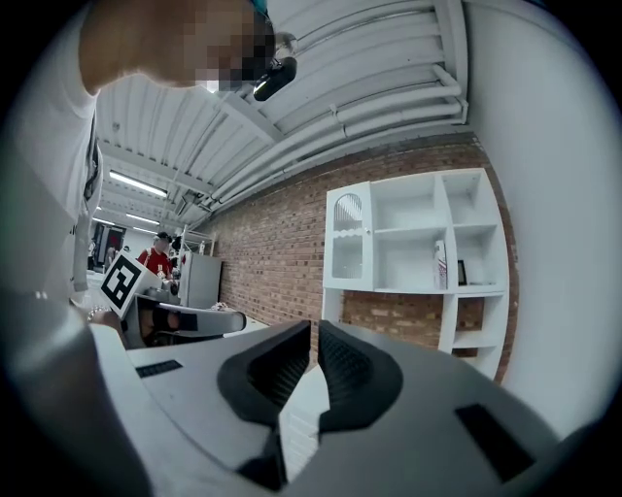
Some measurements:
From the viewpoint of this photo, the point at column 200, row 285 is 1.91 m away.
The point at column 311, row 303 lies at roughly 1.24 m from the camera.
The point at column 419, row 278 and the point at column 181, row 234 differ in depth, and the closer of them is the point at column 419, row 278.
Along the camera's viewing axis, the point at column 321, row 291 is 1.21 m out.
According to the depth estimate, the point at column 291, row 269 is 1.45 m from the camera.
